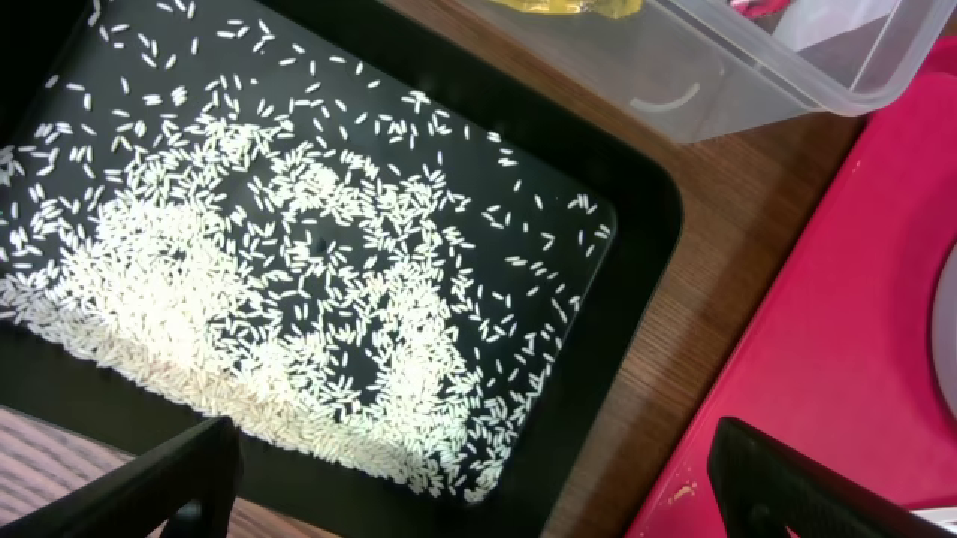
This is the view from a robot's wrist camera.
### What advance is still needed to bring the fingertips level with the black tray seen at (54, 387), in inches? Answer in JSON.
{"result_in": 2.7}

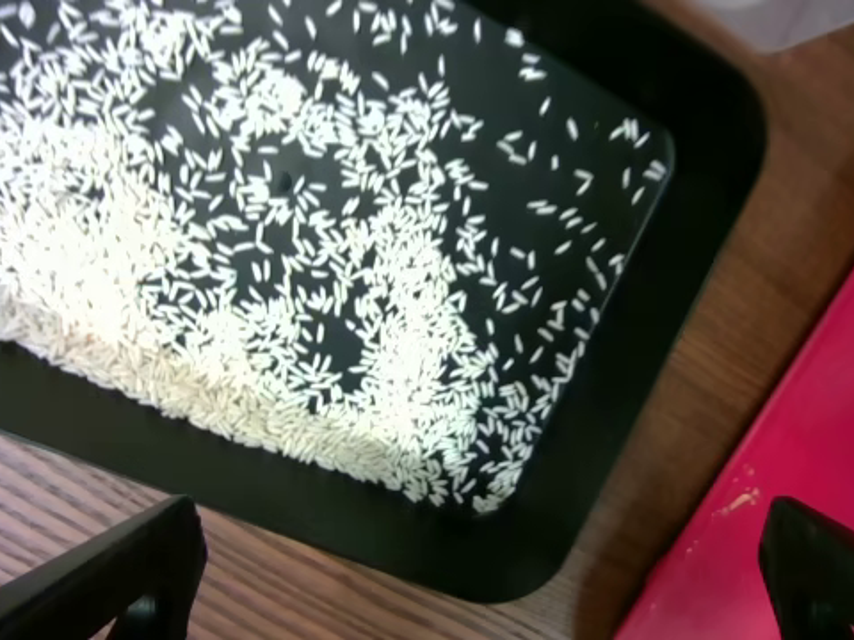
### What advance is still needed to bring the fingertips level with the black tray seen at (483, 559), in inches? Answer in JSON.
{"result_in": 2.9}

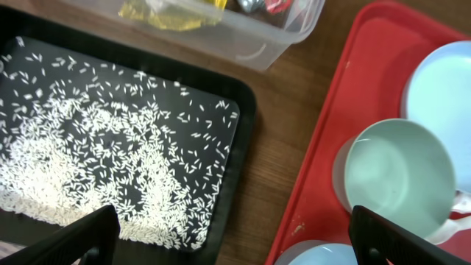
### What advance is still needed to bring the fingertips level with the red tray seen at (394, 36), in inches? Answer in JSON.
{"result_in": 9.9}

